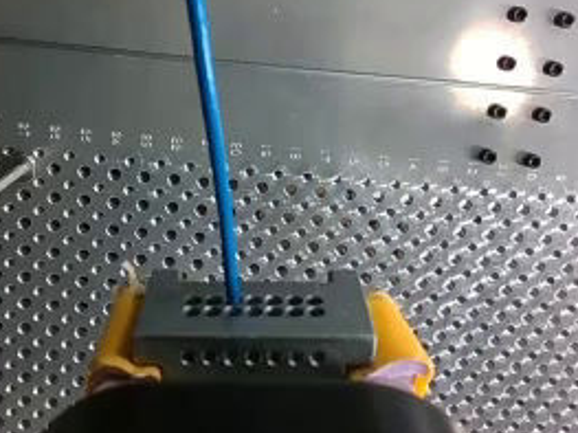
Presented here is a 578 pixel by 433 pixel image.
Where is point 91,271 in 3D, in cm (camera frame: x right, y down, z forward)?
(-13.9, 3.9, 45.7)

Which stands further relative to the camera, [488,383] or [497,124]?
[488,383]

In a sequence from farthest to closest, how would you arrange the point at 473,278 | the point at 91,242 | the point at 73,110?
1. the point at 473,278
2. the point at 91,242
3. the point at 73,110

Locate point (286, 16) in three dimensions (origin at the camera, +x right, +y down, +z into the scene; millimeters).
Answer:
(-2, -125, 416)

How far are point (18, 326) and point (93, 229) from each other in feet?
0.307

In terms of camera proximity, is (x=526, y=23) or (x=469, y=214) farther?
(x=469, y=214)

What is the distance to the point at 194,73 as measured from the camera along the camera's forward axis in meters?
0.422

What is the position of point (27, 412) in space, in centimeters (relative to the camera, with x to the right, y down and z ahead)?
(-19.6, 14.7, 48.7)

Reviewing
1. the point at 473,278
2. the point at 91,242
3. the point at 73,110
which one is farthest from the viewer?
the point at 473,278

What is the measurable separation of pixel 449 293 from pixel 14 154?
0.316 metres

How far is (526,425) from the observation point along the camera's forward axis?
0.520 metres

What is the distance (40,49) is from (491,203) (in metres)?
0.315

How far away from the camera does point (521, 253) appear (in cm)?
47.7

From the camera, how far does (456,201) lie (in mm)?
461

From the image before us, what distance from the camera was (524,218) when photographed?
0.469 meters

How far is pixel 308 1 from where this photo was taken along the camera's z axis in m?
0.414

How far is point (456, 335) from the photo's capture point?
493mm

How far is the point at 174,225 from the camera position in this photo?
1.482 feet

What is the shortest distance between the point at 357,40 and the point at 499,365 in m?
0.262

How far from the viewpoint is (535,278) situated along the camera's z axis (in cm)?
48.3

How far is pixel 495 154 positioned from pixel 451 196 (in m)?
0.039
